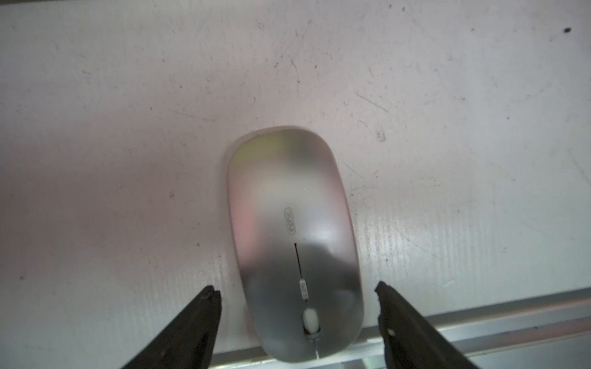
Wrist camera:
Operator: The silver oval plastic mouse at (292,228) is how far from the camera? Give it in mm. Number only.
Robot: 95
Operator: What left-right and up-down translation of the end effector aligns it with the silver oval plastic mouse at (292,228), leaving depth alone? Give it in mm.
Robot: left: 2 / up: 27
